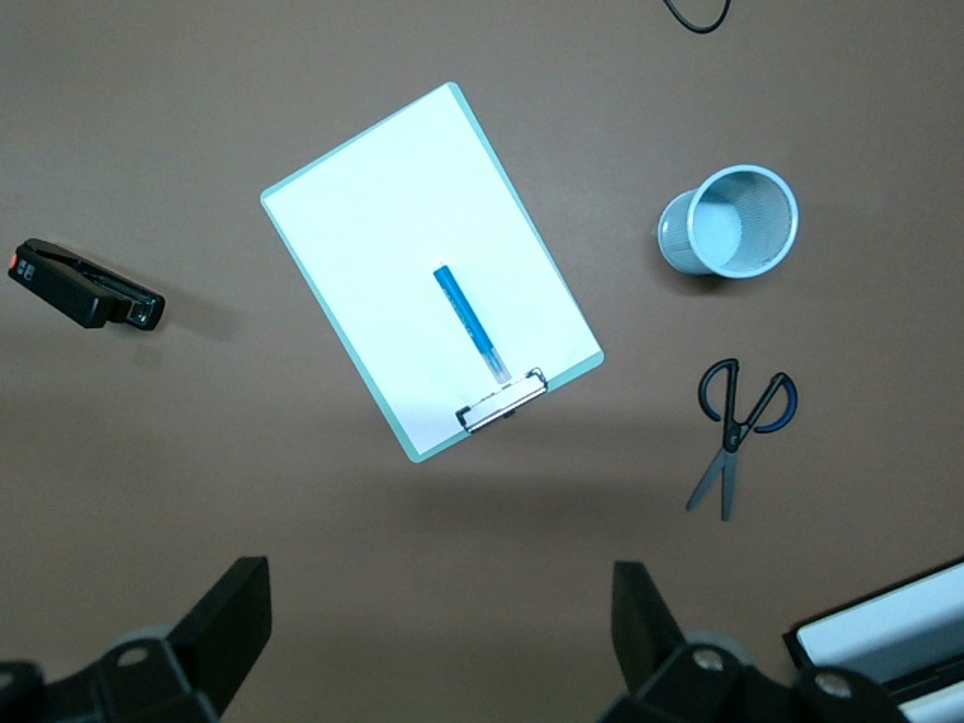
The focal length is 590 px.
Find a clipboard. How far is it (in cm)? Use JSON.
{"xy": [410, 199], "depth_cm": 56.7}
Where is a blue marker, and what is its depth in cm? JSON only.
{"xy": [443, 274], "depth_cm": 56.0}
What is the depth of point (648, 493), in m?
0.589
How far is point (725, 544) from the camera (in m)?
0.591
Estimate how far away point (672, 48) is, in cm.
54.8
